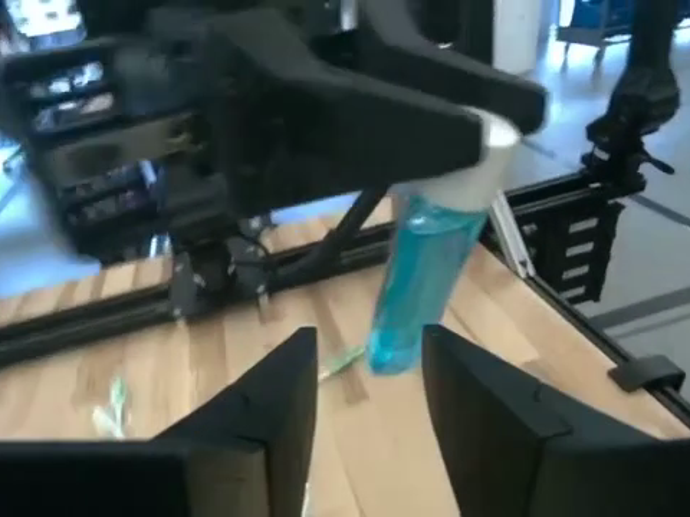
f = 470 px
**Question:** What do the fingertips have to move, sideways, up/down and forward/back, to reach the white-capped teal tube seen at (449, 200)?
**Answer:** Relative to the gripper's fingertips, the white-capped teal tube is positioned 2.0 cm to the right, 2.9 cm up and 2.3 cm forward.

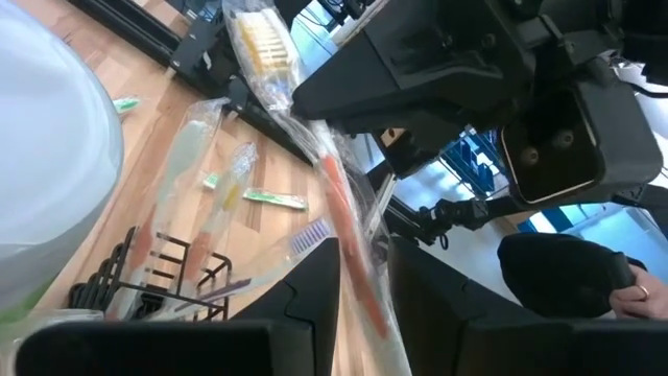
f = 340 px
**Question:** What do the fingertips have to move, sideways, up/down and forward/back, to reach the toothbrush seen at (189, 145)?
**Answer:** Relative to the gripper's fingertips, the toothbrush seen at (189, 145) is positioned 9.0 cm to the left, 1.6 cm up and 8.4 cm forward.

